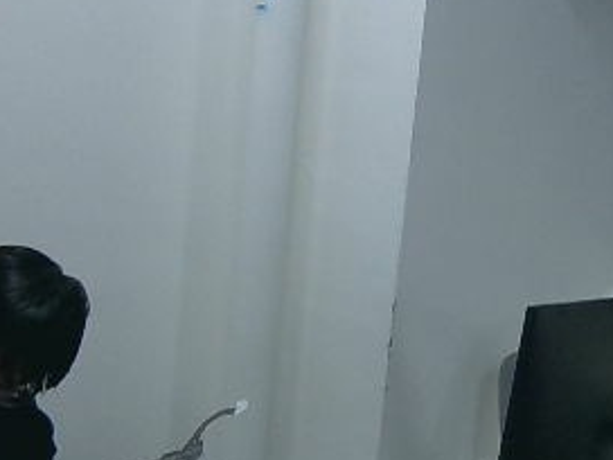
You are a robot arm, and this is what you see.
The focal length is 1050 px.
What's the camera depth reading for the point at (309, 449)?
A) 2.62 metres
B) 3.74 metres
A
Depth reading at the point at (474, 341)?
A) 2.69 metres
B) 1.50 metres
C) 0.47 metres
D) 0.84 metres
A
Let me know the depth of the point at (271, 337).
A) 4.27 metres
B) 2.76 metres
B
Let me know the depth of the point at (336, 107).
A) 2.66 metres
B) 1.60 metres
A
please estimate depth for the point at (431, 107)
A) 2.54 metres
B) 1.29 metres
A
